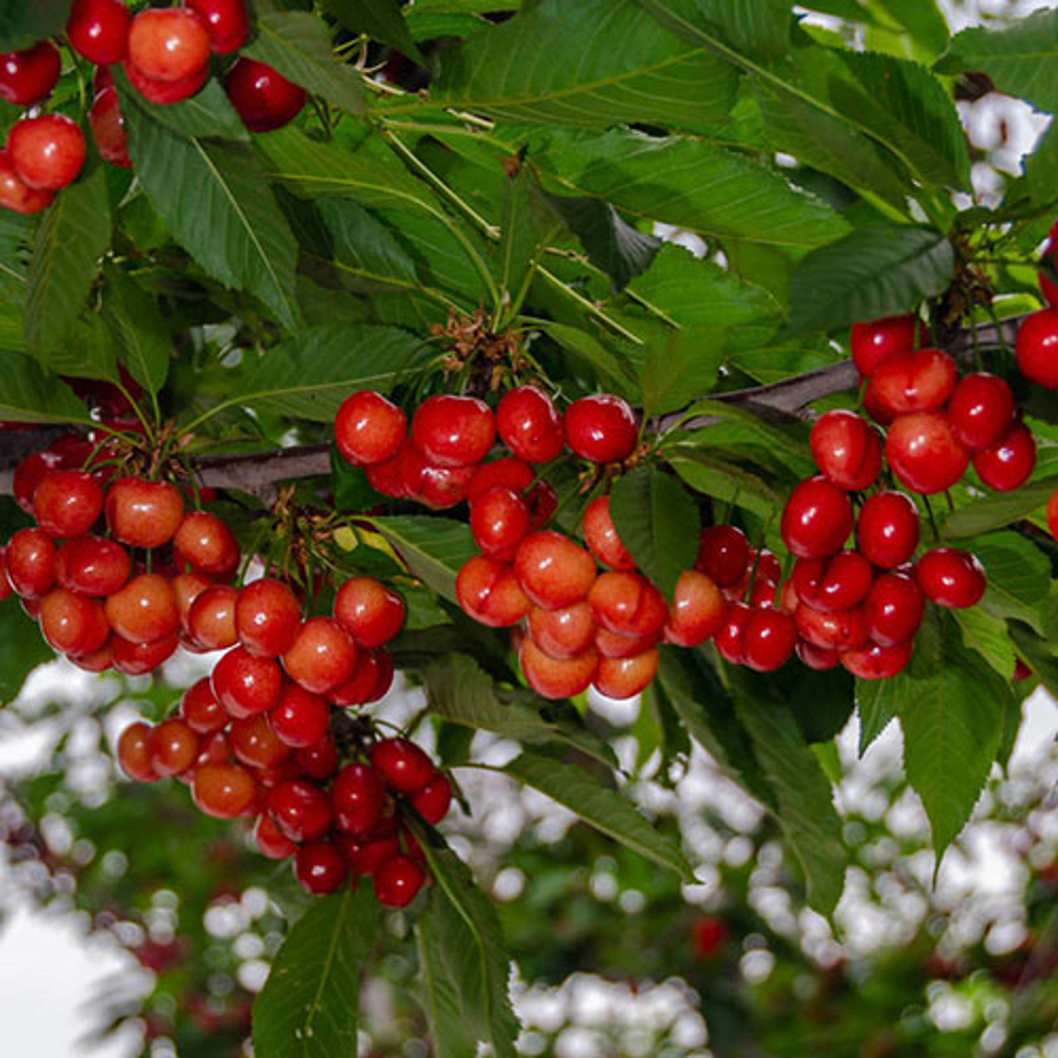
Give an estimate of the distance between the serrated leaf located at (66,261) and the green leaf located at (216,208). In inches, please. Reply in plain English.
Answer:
They're about 1.8 inches apart.
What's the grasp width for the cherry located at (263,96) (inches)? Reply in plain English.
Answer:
The cherry located at (263,96): about 0.8 inches.
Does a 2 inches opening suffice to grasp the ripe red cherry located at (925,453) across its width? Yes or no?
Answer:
yes
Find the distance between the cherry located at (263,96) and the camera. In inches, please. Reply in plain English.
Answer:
I'd say 21.8 inches.
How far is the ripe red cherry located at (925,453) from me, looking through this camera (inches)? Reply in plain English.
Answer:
Approximately 21.2 inches.
